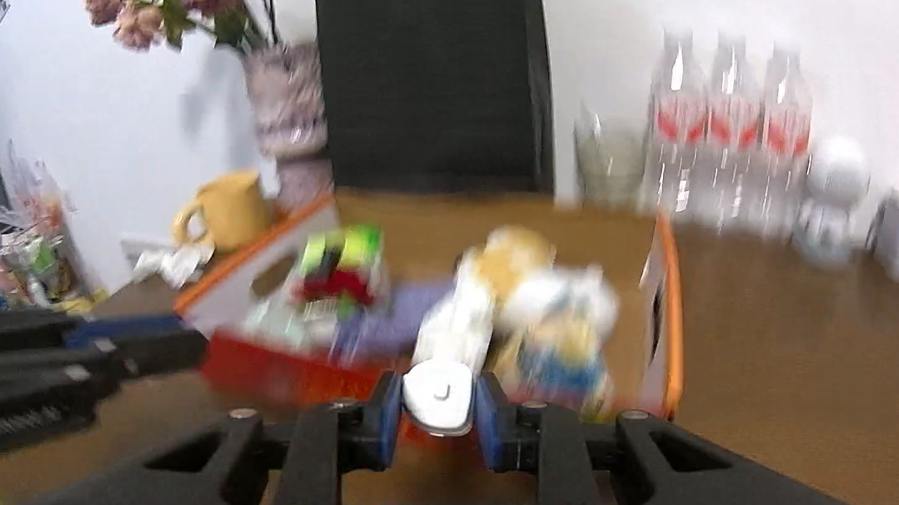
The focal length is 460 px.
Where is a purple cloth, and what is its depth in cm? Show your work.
Location: (383, 331)
Edges: (384, 305), (412, 346)
Apparent size = sqrt((412 - 384)**2 + (346 - 305)**2) = 50 px
Physical size ~ 3.5 cm
Distance from the camera = focal length * physical size / apparent size = 460 * 3.5 / 50 = 32.2 cm
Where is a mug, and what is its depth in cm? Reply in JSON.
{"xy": [231, 205], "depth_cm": 55.3}
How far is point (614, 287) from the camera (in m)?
0.40
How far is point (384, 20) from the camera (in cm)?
45.0
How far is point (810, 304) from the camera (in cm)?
33.4
